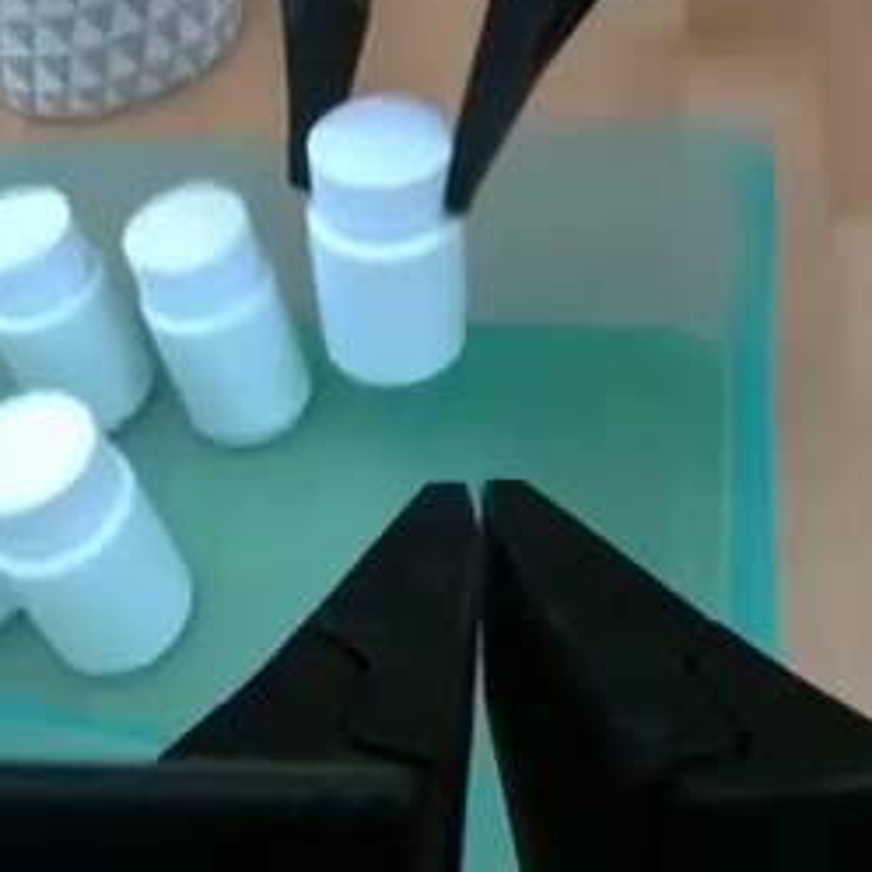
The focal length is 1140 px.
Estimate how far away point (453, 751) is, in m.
0.061
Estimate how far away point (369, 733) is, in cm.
6.0
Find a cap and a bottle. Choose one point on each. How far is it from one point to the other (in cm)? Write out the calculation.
Cap: at (383, 134), depth ≈ 27.8 cm
Bottle: at (82, 551), depth ≈ 26.0 cm
Gap in the image plane ≈ 12.1 cm
Depth gap = 27.8 - 26.0 = 1.8 cm
Total distance = sqrt(gap in the image plane^2 + depth gap^2) = sqrt(12.1^2 + 1.8^2) = 12.2 cm
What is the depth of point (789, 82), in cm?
41.0
